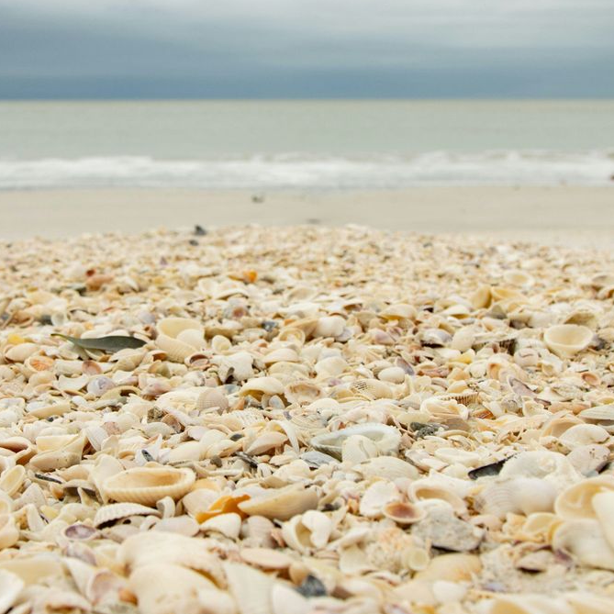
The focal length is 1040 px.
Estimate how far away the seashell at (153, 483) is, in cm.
44.2
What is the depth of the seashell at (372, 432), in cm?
48.9
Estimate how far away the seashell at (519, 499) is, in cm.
40.4
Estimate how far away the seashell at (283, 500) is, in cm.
41.2
